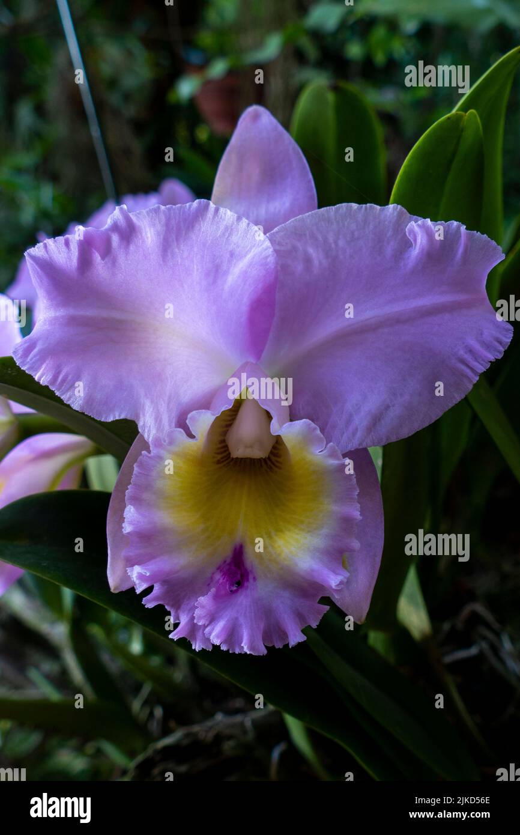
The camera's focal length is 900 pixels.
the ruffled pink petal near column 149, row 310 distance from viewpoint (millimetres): 247
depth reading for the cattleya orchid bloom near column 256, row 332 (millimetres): 250
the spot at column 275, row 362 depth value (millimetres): 259
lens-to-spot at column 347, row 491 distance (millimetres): 238
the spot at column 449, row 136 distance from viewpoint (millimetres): 252
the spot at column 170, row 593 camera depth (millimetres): 236
